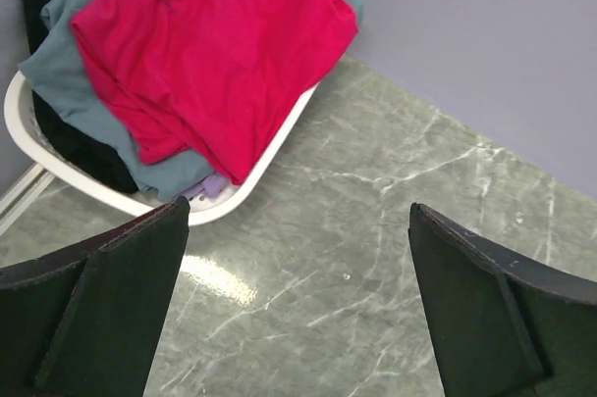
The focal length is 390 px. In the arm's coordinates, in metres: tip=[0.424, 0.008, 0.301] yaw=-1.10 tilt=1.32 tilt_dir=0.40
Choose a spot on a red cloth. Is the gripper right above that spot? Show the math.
Red cloth: at (203, 48)
Spot straight below the gripper: (240, 290)
Error right in the image ≈ -0.066 m
Error up in the image ≈ 0.228 m
Image right, in the arm's axes = (cos(yaw), sin(yaw)) = (cos(-1.10), sin(-1.10)) = (0.454, -0.891)
Image up, in the arm's axes = (-sin(yaw), cos(yaw)) = (0.891, 0.454)
Move = error right × image right + error up × image up = -0.066 × (0.454, -0.891) + 0.228 × (0.891, 0.454) = (0.173, 0.162) m
Goal = tip + move = (0.424, 0.008) + (0.173, 0.162) = (0.597, 0.170) m
Length of the move = √(0.173² + 0.162²) = 0.237 m
Lined up (within 0.02 m)? 0.237 ≥ 0.02, so no
